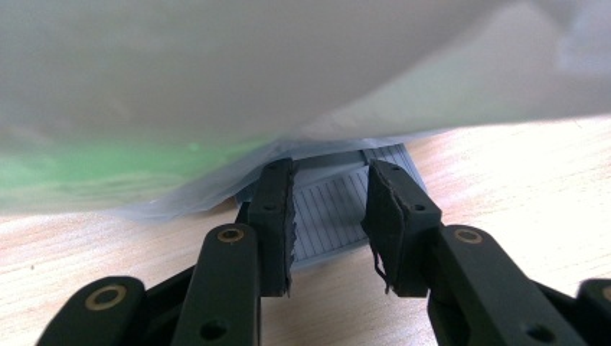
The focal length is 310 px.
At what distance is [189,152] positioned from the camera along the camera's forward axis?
0.120m

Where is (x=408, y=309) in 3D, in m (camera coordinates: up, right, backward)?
(-0.049, 0.037, -0.110)

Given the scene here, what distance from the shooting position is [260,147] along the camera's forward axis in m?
0.123

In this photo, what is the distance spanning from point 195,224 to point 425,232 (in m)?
0.075

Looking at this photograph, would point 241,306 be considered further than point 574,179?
No

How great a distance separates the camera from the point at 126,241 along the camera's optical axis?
119 mm

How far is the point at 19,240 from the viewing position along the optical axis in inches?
4.65

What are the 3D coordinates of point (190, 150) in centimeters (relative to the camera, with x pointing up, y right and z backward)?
(0.8, -4.4, -12.0)

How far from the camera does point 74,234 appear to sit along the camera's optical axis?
0.120 metres

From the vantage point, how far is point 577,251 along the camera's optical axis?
0.392ft

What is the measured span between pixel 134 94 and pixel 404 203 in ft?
0.343

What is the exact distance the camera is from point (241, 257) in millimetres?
63

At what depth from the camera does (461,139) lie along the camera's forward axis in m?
0.140

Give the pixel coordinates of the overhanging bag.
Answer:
[288, 65]

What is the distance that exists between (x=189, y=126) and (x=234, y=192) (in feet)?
0.105

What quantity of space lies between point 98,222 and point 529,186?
177 millimetres

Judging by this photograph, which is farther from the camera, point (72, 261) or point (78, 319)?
point (72, 261)

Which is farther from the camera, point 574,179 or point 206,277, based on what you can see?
point 574,179
